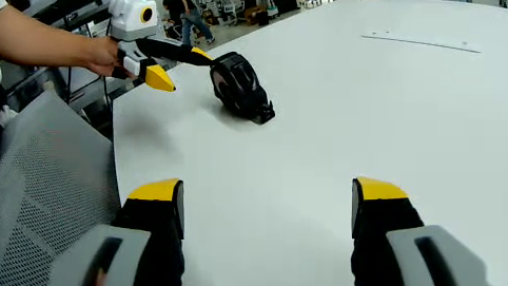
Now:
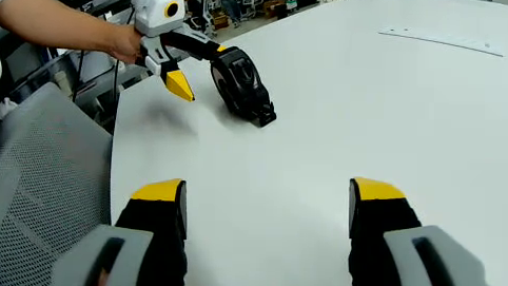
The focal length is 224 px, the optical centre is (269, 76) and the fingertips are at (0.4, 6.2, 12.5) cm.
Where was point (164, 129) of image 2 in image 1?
[166, 131]
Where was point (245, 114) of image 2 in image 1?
[245, 113]
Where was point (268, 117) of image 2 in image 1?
[268, 114]
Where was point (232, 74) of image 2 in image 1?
[233, 77]
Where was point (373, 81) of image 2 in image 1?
[361, 80]
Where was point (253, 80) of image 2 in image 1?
[252, 82]
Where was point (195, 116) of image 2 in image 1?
[194, 118]
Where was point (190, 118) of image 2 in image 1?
[189, 121]
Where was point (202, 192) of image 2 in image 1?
[201, 194]
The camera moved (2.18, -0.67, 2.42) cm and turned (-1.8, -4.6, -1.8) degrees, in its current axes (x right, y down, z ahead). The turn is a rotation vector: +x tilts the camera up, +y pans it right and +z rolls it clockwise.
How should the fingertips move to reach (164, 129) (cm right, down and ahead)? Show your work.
Same point in image 1: (166, 131)
Lens distortion: significant, but it mostly cancels in the depth
With the camera's turn undone = (166, 131) rotated by (1.8, 4.6, 1.8) degrees = (186, 119)
Shift in x = 186 - 164 = 22 px
Pixels from centre = 186 - 269 = -83 px
Depth = (focal length * move right - pixels from centre * move ahead) / shift = (224 * 2.18 - (-83) * 2.42) / 22 = (488.32 - (-200.86)) / 22 = 689.18 / 22 = 31.3 cm
Right of the camera ~ -16.2 cm
Down from the camera ~ 8.2 cm
From the fingertips = (right, down, depth) - fingertips = (-16.2, 8.2, 31.3) - (0.4, 6.2, 12.5) = (-16.6, 2.0, 18.8) cm
Would the fingertips close on that exact spot? no
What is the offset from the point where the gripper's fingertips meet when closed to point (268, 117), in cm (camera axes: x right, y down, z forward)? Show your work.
Same point in image 1: (268, 114)
Lens distortion: small
With the camera's turn undone = (268, 114) rotated by (1.8, 4.6, 1.8) degrees = (285, 107)
Shift in x = 285 - 268 = 17 px
Pixels from centre = 285 - 269 = 16 px
Depth = (focal length * move right - pixels from centre * move ahead) / shift = (224 * 2.18 - 16 * 2.42) / 17 = (488.32 - 38.72) / 17 = 449.6 / 17 = 26.4 cm
Right of the camera = (x - centre x) * depth / focal length = (268 - 269) * 26.4 / 224 = -0.1 cm
Down from the camera = (y - centre y) * depth / focal length = (117 - 76) * 26.4 / 224 = 4.8 cm
From the fingertips = (right, down, depth) - fingertips = (-0.1, 4.8, 26.4) - (0.4, 6.2, 12.5) = (-0.5, -1.4, 13.9) cm
Would the fingertips close on that exact spot? no
